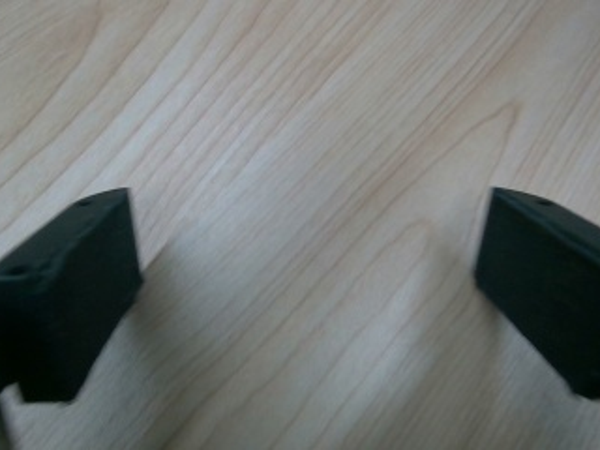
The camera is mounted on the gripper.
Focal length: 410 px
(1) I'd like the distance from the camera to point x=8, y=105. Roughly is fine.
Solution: Maybe 0.12m.
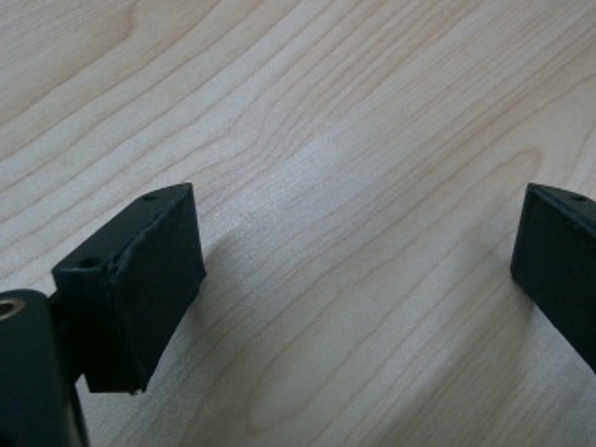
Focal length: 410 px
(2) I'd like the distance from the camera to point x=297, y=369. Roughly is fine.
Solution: Maybe 0.10m.
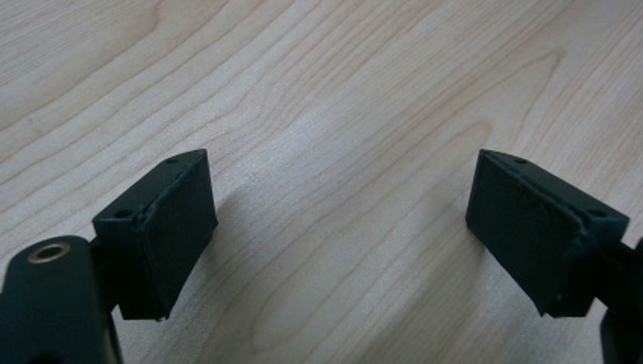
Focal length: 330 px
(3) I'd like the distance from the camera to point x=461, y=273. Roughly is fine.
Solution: Maybe 0.10m.
